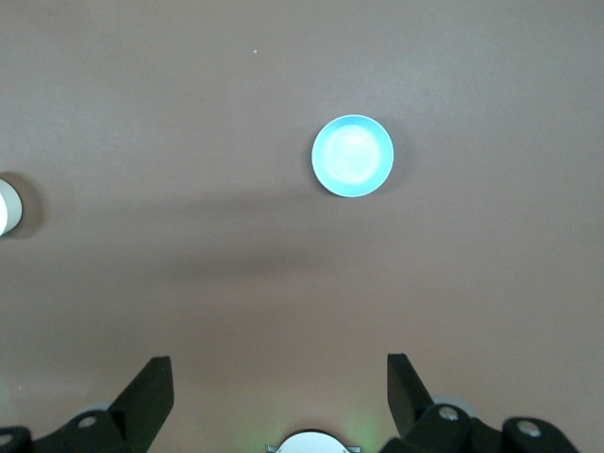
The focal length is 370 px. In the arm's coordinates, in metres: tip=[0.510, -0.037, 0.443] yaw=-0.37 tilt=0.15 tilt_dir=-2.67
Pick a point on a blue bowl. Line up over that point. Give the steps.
Blue bowl: at (353, 150)
Spot straight below the gripper: (321, 203)
Gap right in the image ≈ 0.050 m
Gap up in the image ≈ 0.085 m
Image right, in the arm's axes = (cos(yaw), sin(yaw)) = (cos(-0.37), sin(-0.37)) = (0.932, -0.362)
Image up, in the arm's axes = (-sin(yaw), cos(yaw)) = (0.362, 0.932)
Move = gap right × image right + gap up × image up = 0.050 × (0.932, -0.362) + 0.085 × (0.362, 0.932) = (0.077, 0.061) m
Goal = tip + move = (0.510, -0.037) + (0.077, 0.061) = (0.587, 0.024) m
Distance to move = √(0.077² + 0.061²) = 0.098 m
Lined up already (within 0.02 m)? 0.098 ≥ 0.02, so no
